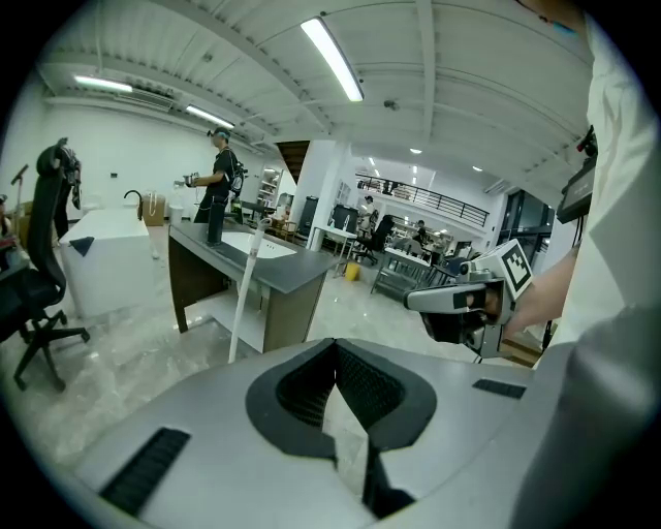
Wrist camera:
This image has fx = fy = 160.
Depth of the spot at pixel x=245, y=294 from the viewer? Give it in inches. 15.8 inches.
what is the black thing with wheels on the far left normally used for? it's an office chair, used for sitting on at a desk.
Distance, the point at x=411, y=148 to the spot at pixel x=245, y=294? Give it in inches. 128.6 inches.
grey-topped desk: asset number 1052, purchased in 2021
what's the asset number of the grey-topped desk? 1052
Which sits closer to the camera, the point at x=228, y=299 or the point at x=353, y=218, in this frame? The point at x=228, y=299.
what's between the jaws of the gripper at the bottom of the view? a whitish, pale strip
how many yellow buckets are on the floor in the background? there's one yellow bucket on the floor.
